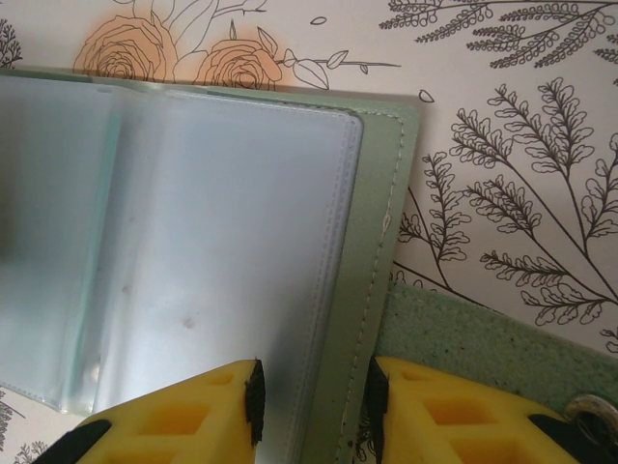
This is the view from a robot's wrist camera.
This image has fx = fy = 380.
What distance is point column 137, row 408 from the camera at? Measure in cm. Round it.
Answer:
7 centimeters
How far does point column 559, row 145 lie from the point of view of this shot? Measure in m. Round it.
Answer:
0.08 meters
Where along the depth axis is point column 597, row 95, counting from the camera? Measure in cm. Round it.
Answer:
8 centimeters
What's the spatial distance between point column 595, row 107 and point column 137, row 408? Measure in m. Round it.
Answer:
0.11 meters
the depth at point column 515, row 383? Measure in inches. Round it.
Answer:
3 inches
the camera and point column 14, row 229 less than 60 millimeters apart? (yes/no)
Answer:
no
